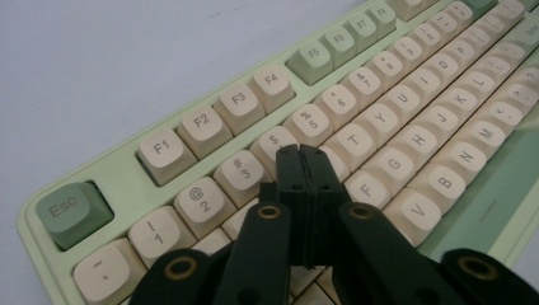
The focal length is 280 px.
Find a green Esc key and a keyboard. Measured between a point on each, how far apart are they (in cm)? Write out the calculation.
Green Esc key: pixel (74, 211), depth ≈ 9.4 cm
Keyboard: pixel (403, 90), depth ≈ 13.7 cm
Gap across the image ≈ 14.4 cm
Depth gap = 13.7 - 9.4 = 4.3 cm
Straight-line distance = √(gap across the image² + depth gap²) = √(14.4² + 4.3²) = 15.0 cm
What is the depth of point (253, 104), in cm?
12.2
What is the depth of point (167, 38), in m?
0.198
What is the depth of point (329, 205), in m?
0.074
